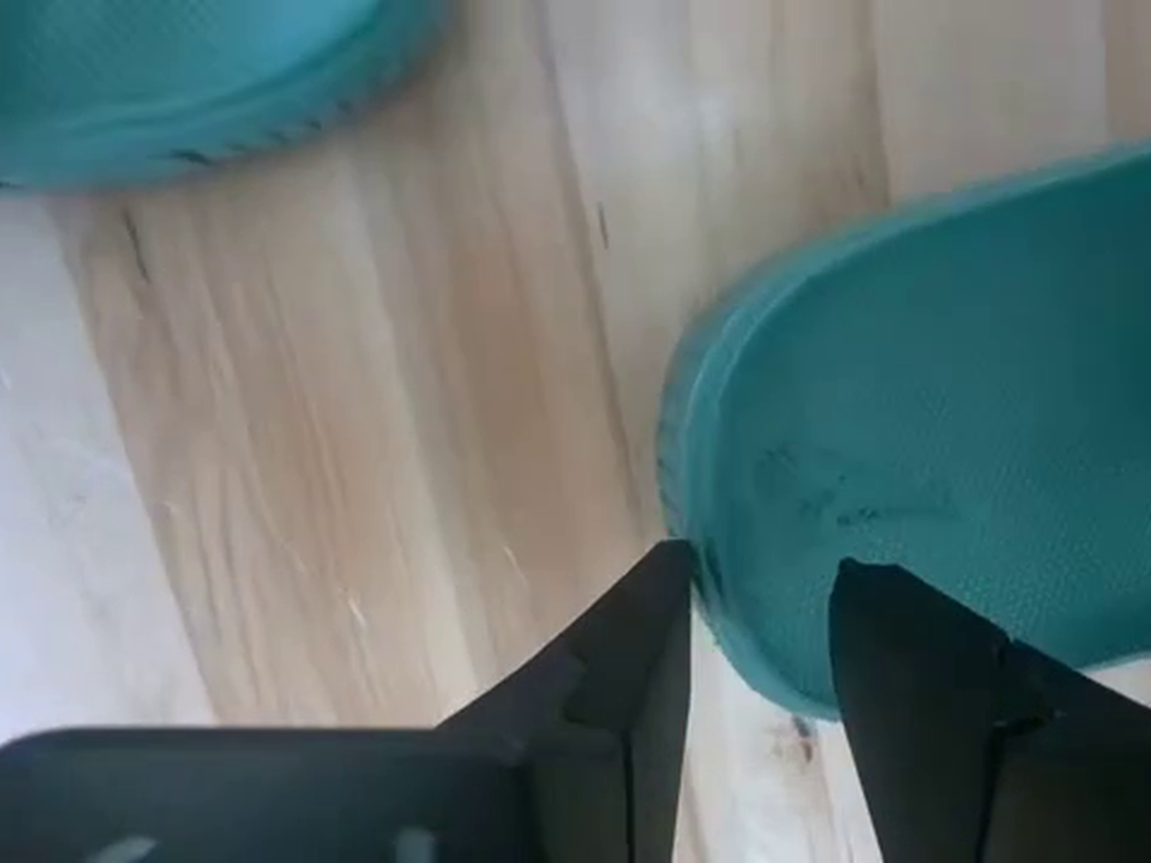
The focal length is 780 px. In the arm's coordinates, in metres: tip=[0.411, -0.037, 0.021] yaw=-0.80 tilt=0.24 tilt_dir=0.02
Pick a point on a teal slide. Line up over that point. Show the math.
Teal slide: pixel (1075, 394)
Going straight down, the gripper lands at: (730, 530)
Offset right in the picture ≈ 0.063 m
Offset up in the picture ≈ 0.020 m
Picture right, in the arm's axes = (cos(yaw), sin(yaw)) = (cos(-0.80), sin(-0.80)) = (0.697, -0.717)
Picture up, in the arm's axes = (-sin(yaw), cos(yaw)) = (0.717, 0.697)
Move = offset right × picture right + offset up × picture up = 0.063 × (0.697, -0.717) + 0.020 × (0.717, 0.697) = (0.058, -0.031) m
New position = tip + move = (0.411, -0.037) + (0.058, -0.031) = (0.469, -0.068) m
Length of the move = √(0.058² + (-0.031)²) = 0.066 m
Lined up before moving (within 0.02 m)? 0.066 ≥ 0.02, so no
